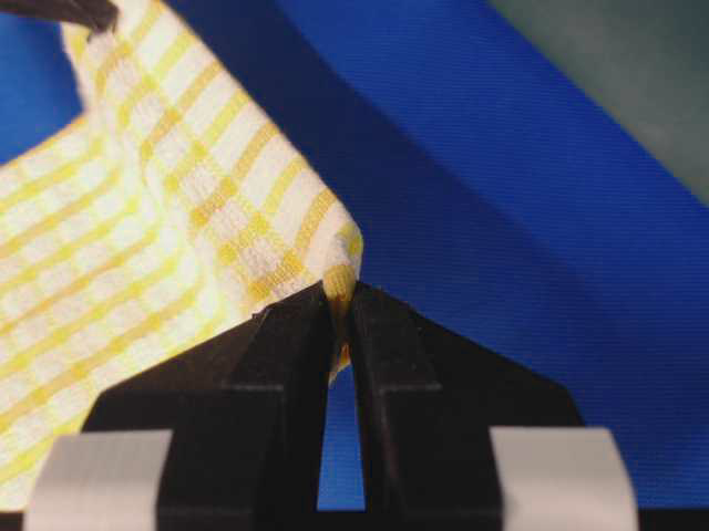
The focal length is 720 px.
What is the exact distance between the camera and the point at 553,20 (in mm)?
250

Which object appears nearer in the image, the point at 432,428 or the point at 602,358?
the point at 432,428

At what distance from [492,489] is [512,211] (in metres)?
0.182

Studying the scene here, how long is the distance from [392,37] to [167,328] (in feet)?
0.453

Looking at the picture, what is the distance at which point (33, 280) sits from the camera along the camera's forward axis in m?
0.228

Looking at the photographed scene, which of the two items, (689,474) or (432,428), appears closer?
(432,428)

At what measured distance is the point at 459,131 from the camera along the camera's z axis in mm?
254

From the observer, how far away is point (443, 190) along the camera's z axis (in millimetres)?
246

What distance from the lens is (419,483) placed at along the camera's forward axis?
0.229 feet

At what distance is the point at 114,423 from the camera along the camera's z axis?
78 mm

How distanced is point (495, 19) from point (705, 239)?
0.109 metres

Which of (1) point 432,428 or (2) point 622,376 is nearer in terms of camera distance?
(1) point 432,428

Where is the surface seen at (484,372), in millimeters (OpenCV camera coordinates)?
(17, 13, 93)

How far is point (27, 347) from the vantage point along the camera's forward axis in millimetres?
216

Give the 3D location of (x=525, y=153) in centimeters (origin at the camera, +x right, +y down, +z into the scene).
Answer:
(6.0, -4.2, 24.8)

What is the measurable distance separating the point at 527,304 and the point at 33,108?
0.199m

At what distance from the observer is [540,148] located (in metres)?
0.248

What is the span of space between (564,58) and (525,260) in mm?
75

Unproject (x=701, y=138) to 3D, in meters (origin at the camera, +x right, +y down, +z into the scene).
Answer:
(0.111, -0.043, 0.228)

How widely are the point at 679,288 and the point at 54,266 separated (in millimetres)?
198

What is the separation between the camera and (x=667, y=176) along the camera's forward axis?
0.239 metres
